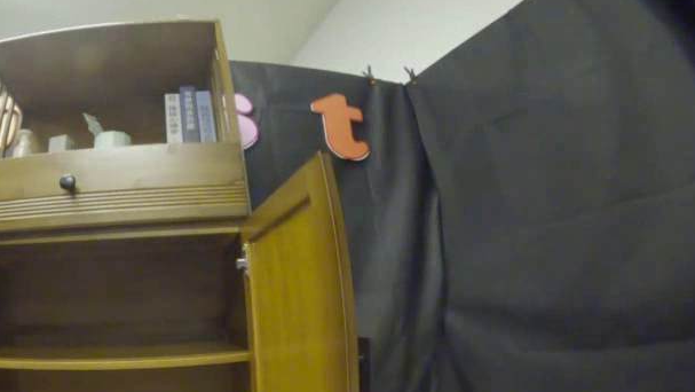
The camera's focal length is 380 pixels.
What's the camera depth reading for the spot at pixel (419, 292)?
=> Roughly 99.2 cm from the viewpoint.
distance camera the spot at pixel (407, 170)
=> Its depth is about 113.6 cm.
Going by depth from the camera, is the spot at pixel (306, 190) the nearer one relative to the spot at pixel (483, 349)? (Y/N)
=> Y
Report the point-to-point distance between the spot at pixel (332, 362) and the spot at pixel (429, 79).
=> Close to 122.5 cm.
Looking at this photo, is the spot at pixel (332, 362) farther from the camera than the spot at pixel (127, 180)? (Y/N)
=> N
